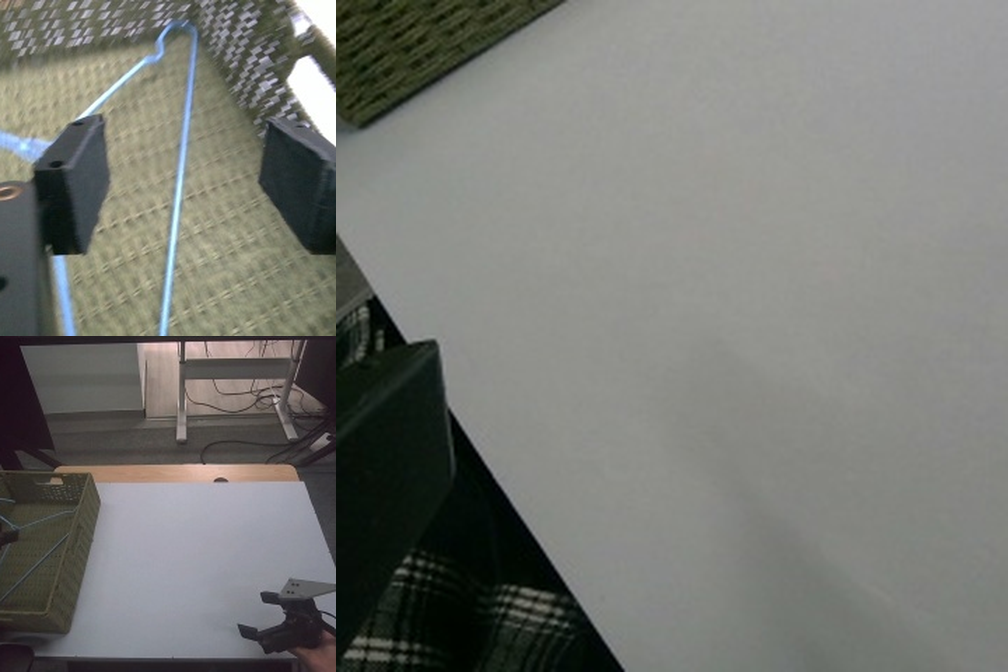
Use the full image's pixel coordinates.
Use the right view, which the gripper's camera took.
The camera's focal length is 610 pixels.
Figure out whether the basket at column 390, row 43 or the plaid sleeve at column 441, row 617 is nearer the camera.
The plaid sleeve.
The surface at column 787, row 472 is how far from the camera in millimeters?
194 mm.
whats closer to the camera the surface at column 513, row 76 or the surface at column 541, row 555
The surface at column 541, row 555.
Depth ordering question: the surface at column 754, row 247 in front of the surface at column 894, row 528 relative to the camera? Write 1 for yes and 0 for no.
0
